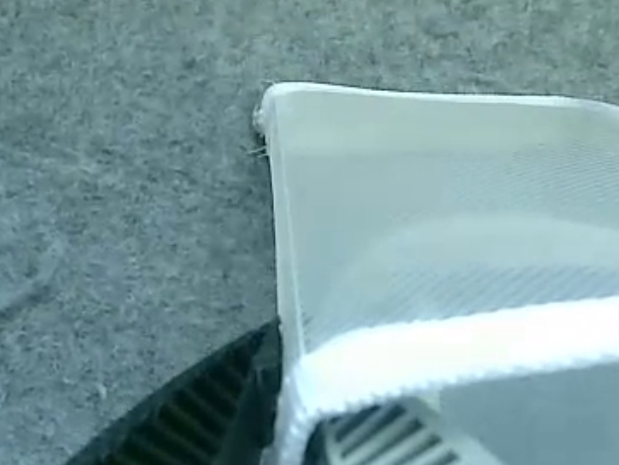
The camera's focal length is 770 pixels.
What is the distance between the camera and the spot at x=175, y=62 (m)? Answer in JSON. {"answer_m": 0.30}
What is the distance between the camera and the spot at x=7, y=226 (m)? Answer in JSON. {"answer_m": 0.29}
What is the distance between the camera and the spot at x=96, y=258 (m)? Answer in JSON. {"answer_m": 0.29}
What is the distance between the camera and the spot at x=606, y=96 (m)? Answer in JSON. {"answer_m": 0.30}
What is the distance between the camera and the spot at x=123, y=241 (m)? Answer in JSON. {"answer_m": 0.29}
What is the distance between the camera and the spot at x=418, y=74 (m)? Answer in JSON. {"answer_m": 0.30}
